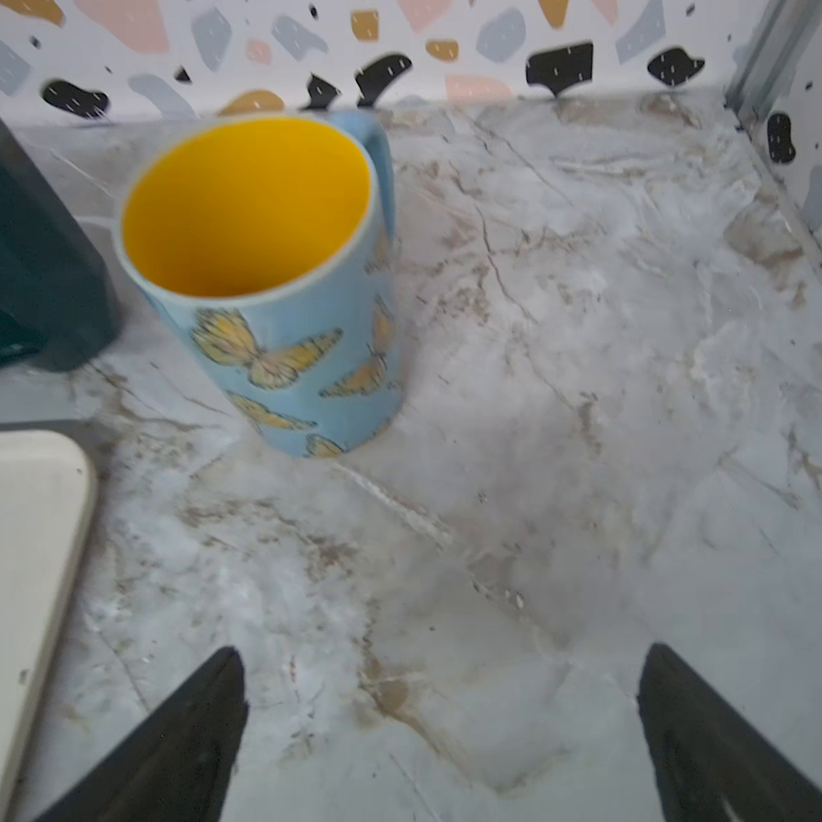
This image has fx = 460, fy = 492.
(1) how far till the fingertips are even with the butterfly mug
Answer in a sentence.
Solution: It's 14.0 cm.
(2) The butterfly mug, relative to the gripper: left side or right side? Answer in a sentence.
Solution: I'd say left.
